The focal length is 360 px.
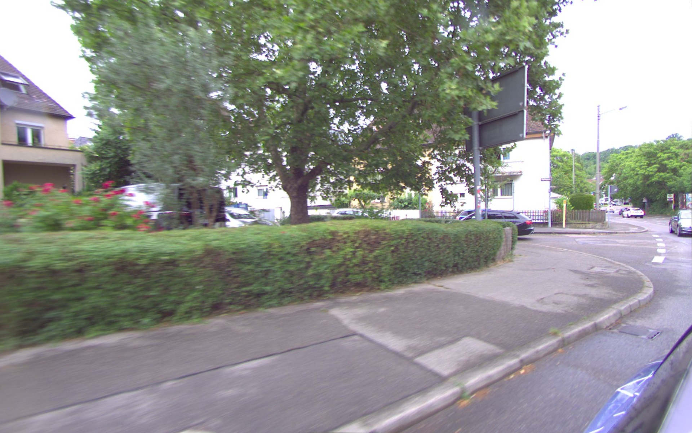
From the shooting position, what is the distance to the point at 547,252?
38.0 ft

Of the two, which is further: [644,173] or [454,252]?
[644,173]

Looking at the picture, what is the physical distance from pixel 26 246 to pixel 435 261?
20.1ft

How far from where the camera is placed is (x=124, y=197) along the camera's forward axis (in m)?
5.59

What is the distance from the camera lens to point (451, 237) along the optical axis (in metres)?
6.98

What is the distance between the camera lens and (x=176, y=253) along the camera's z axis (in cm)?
404

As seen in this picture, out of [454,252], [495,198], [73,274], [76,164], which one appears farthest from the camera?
[495,198]

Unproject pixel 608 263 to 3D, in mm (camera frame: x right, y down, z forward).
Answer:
(7223, 1333, 9658)

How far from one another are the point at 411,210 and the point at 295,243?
24660mm

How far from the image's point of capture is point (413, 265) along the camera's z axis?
637cm

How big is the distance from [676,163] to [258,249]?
72541mm

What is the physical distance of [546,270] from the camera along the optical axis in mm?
8253

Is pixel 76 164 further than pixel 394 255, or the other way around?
pixel 76 164

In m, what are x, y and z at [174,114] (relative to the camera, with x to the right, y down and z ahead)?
(-2.60, -1.47, 5.59)

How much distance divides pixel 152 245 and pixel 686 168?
7247cm

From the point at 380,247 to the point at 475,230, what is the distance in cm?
275

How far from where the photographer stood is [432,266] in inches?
272

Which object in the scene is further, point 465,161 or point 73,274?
point 465,161

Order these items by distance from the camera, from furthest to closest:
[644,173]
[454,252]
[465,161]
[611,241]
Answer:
[644,173] → [611,241] → [465,161] → [454,252]

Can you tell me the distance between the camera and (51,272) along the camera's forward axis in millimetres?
3451

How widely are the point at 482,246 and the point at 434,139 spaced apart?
4218 millimetres

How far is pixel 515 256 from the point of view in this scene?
33.5ft

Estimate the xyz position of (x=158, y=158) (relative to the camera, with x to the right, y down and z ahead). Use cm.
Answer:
(-316, -89, 619)
